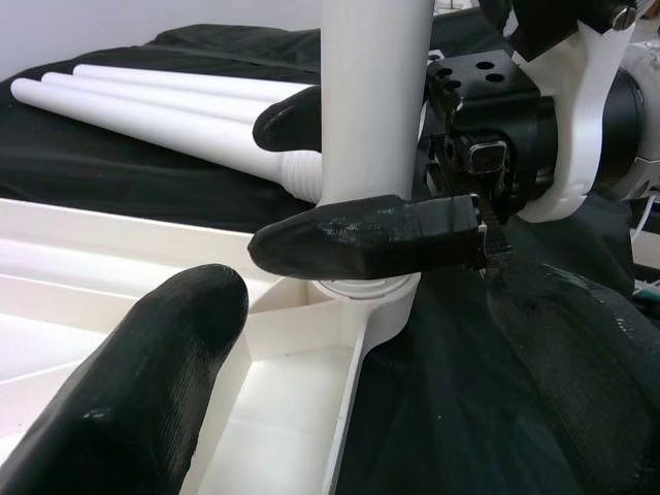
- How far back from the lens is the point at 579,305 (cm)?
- around 7.0 cm
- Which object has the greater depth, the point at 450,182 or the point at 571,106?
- the point at 450,182
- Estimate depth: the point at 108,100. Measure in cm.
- around 35.4 cm
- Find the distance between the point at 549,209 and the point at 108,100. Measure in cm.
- around 35.7 cm
